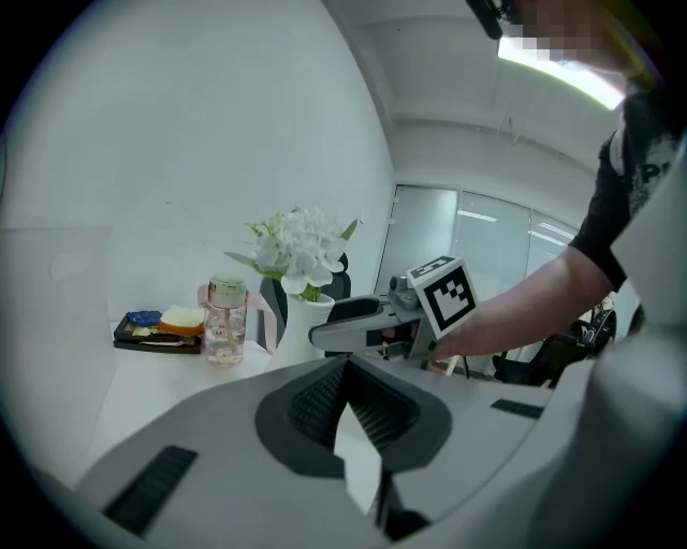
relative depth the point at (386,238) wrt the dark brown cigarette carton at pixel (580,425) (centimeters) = dark brown cigarette carton not found
the bottle depth estimate (centimeters) = 25.6
